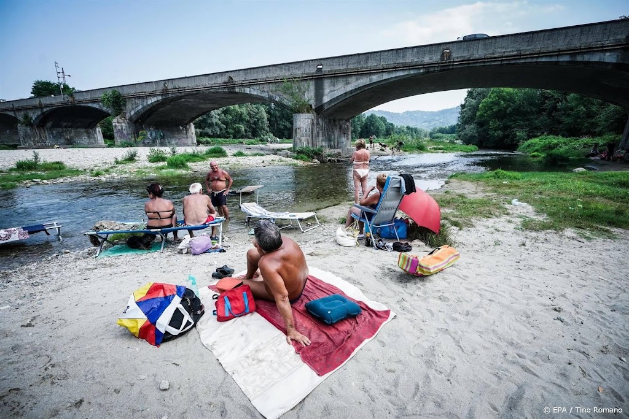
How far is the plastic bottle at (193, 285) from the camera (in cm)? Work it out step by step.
Endpoints: (190, 274), (197, 297)
Real span: about 28.9 cm
Span in pixels = sqrt((197 - 190)^2 + (297 - 274)^2) = 24 px
Focal length: about 280 px
Distance = focal length * real span / span in pixels = 280 * 28.9 / 24 = 337.2 cm
